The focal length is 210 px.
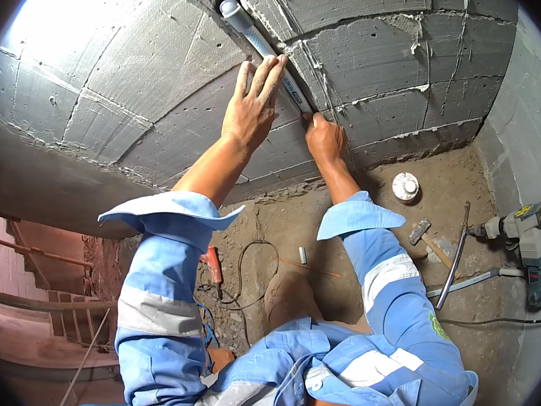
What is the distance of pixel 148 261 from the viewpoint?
0.626ft

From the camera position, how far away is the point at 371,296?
0.924 feet

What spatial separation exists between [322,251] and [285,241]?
0.173 metres

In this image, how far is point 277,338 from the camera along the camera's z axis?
0.292 meters

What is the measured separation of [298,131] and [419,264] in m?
0.641

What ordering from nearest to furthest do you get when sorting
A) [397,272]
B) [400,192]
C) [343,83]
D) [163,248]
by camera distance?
[163,248], [397,272], [343,83], [400,192]

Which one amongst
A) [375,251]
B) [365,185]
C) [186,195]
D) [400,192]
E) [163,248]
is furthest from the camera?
[365,185]

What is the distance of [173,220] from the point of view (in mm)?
209

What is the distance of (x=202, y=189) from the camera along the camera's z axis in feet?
0.873

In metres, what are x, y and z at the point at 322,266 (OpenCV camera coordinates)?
(0.212, 0.257, 0.797)

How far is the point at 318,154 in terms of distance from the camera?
422mm

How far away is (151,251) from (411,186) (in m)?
0.726

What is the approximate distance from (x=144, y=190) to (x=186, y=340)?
65.5 cm

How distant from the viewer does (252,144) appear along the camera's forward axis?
0.342 meters

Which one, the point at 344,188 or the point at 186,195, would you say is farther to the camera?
the point at 344,188

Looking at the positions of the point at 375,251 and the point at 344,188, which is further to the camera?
the point at 344,188

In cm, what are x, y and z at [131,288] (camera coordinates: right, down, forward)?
(-15.2, 9.1, 17.4)

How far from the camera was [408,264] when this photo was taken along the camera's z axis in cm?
27.8

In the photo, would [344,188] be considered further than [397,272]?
Yes

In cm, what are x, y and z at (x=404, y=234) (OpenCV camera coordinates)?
(50.2, 11.7, 65.7)

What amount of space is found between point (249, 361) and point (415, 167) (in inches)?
32.65

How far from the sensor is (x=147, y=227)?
0.696 feet

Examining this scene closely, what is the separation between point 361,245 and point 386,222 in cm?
6.1
